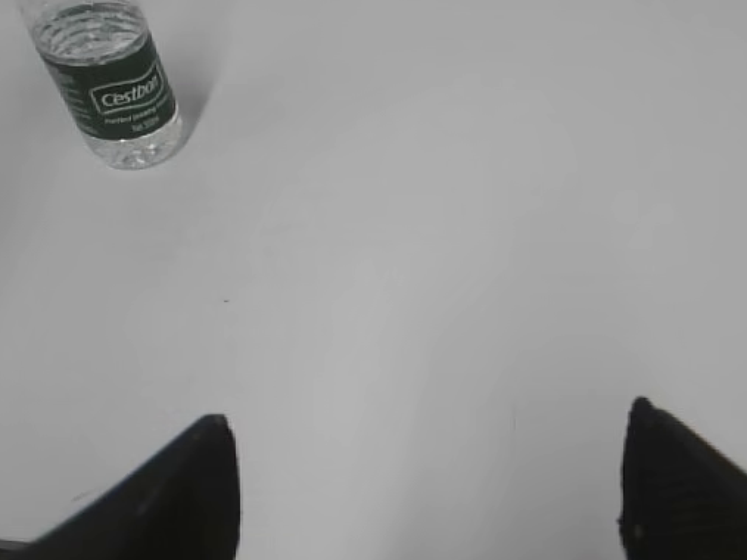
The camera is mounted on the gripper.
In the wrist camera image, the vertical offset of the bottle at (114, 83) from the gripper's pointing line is twenty millimetres up.
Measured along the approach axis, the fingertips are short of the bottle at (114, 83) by three hundred twenty-three millimetres.
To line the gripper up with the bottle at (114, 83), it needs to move one hundred seventy millimetres to the left.
